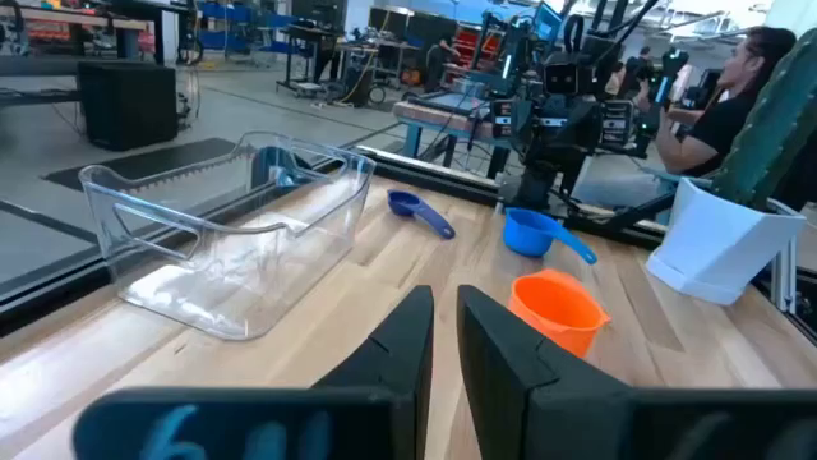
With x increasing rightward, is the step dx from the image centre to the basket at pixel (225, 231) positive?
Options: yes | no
no
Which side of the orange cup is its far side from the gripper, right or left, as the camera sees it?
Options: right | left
right
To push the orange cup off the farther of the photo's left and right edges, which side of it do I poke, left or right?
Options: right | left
right
